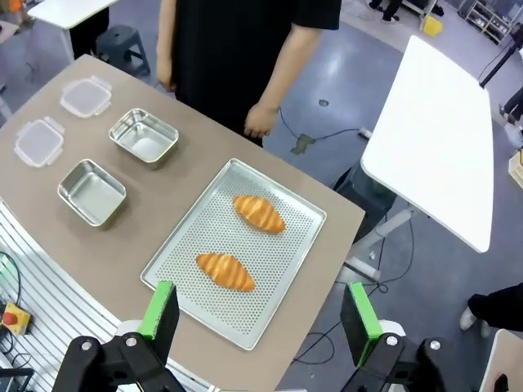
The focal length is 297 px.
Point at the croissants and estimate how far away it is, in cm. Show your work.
Position in the image: (226, 271)
Endpoints: (206, 253), (249, 292)
Span in the image = √((249 − 206)² + (292 − 253)²) = 58 px
Real span ≈ 13.2 cm
Depth = focal length × real span ÷ span in the image = 297 × 13.2 ÷ 58 = 67.6 cm
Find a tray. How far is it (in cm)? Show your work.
Position in the image: (278, 261)
Endpoints: (182, 218), (290, 284)
Span in the image = √((290 − 182)² + (284 − 218)²) = 127 px
Real span ≈ 30.9 cm
Depth = focal length × real span ÷ span in the image = 297 × 30.9 ÷ 127 = 72.3 cm
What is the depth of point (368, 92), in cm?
239.3
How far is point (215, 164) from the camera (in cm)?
80.4
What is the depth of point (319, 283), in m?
0.711
